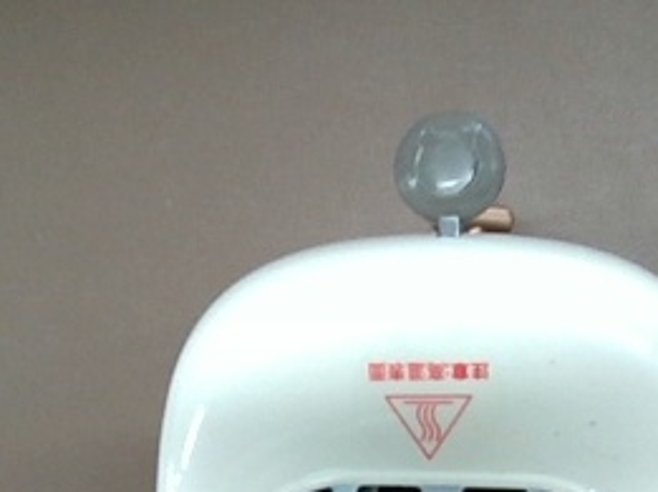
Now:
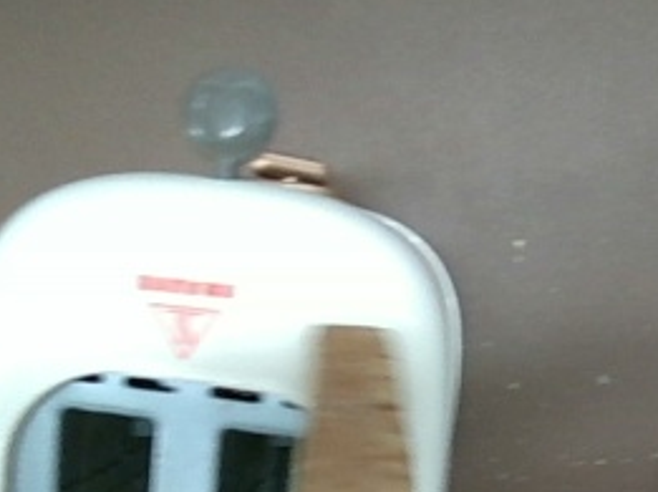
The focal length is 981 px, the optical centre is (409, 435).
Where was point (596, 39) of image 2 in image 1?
out of view
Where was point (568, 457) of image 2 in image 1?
out of view
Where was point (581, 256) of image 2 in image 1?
out of view
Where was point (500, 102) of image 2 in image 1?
out of view
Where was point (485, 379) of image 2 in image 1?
out of view
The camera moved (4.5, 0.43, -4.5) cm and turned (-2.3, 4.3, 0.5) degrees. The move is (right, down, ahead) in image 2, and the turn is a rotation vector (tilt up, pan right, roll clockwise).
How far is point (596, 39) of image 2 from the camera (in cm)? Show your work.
Match in image 1: out of view, so can't triangulate
Depth by eye ≈ 37.9 cm
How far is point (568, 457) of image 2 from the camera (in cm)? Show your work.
Match in image 1: out of view, so can't triangulate
Depth by eye ≈ 40.7 cm
